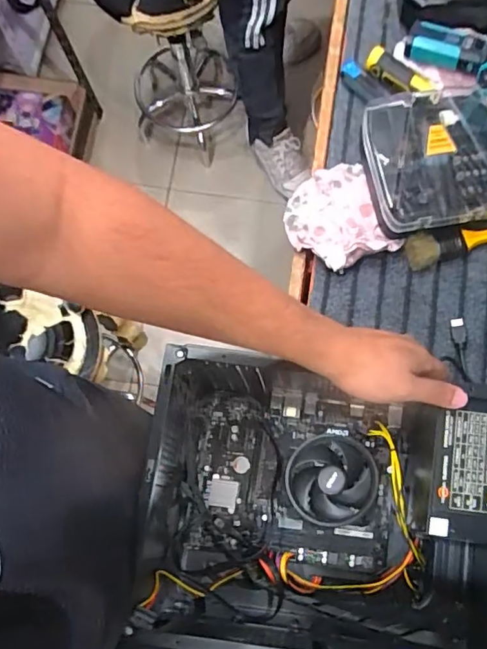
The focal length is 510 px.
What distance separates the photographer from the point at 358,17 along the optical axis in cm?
85.0

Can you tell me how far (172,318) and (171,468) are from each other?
0.230 metres

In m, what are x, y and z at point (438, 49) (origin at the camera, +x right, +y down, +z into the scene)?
(0.269, -0.349, 0.746)

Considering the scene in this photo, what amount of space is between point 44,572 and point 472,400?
1.202ft

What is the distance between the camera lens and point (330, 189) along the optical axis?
28.49 inches

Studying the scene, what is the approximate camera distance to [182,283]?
0.341 metres

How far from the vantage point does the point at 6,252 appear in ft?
0.941

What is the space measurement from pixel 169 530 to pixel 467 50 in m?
0.722

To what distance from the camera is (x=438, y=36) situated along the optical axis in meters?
0.746

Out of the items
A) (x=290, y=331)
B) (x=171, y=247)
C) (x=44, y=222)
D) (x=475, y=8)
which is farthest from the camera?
(x=475, y=8)

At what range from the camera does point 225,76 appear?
1.840m

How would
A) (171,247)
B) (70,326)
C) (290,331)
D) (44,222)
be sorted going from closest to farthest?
(44,222), (171,247), (290,331), (70,326)

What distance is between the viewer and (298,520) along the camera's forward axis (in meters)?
0.549

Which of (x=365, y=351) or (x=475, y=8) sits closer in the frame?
(x=365, y=351)

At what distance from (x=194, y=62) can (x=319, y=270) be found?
128.3cm

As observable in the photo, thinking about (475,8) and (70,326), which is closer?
(475,8)

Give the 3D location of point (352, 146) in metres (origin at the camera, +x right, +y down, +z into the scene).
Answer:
(0.157, -0.225, 0.747)

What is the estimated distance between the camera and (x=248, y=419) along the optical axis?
23.72 inches

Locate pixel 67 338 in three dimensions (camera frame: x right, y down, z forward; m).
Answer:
(-0.326, 0.048, 1.053)

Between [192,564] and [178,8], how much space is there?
122.3cm

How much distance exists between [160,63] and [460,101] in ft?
4.136

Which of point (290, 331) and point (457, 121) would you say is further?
point (457, 121)

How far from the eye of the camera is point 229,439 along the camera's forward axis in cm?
59.3
